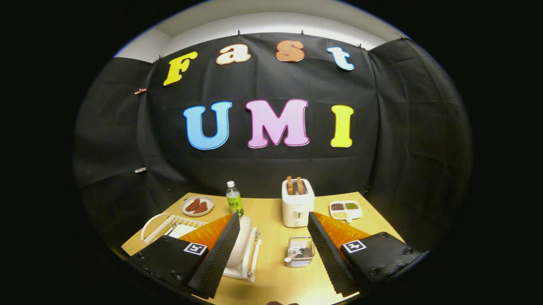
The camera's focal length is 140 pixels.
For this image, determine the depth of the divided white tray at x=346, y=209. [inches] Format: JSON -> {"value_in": 21.5}
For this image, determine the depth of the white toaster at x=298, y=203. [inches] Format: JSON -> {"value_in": 17.7}
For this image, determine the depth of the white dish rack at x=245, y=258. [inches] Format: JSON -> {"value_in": 11.0}
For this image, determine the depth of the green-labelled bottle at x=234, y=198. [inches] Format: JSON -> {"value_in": 20.4}
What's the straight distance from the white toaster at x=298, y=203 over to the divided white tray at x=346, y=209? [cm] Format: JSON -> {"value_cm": 28.9}
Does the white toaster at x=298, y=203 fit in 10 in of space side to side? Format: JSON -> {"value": true}
